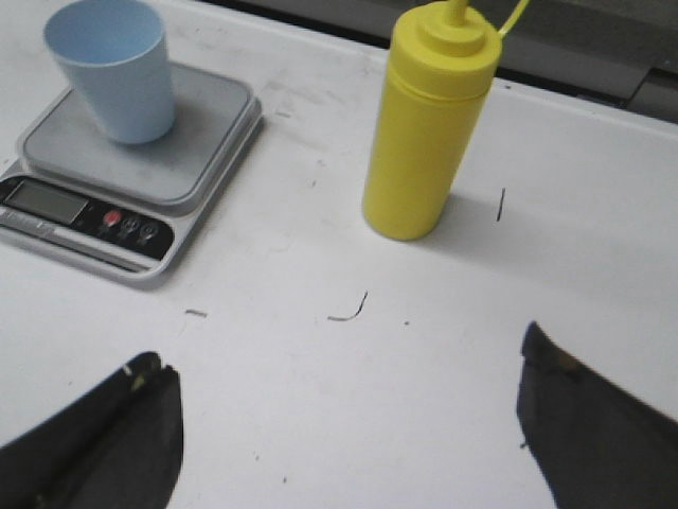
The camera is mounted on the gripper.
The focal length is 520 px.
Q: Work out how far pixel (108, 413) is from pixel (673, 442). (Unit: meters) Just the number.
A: 0.086
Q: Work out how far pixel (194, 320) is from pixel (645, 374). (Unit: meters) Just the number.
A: 0.317
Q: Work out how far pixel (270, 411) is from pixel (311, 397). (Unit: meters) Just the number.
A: 0.028
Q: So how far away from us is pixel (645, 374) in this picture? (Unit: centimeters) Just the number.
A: 36.8
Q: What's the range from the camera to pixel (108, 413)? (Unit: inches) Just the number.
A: 3.4
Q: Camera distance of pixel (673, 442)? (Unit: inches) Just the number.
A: 2.9
